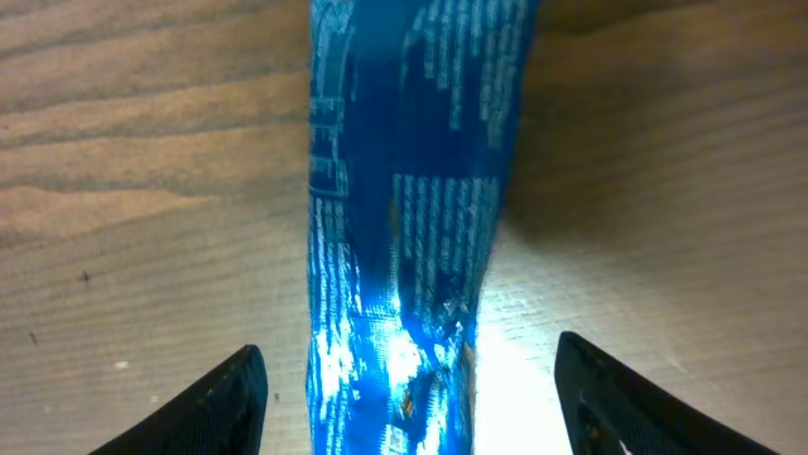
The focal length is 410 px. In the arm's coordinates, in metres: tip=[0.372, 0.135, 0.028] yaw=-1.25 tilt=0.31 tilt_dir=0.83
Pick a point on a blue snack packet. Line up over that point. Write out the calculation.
Blue snack packet: at (419, 58)
Where the gripper would land: (402, 366)
Offset right in the image ≈ 0.004 m
Offset up in the image ≈ 0.070 m
Image right, in the arm's axes = (cos(yaw), sin(yaw)) = (cos(-1.25), sin(-1.25)) = (0.315, -0.949)
Image up, in the arm's axes = (-sin(yaw), cos(yaw)) = (0.949, 0.315)
Move = offset right × image right + offset up × image up = 0.004 × (0.315, -0.949) + 0.070 × (0.949, 0.315) = (0.068, 0.018) m
Target = tip + move = (0.372, 0.135) + (0.068, 0.018) = (0.440, 0.153) m
Length of the move = √(0.068² + 0.018²) = 0.070 m
Lined up before the move (within 0.02 m)? 0.070 ≥ 0.02, so no
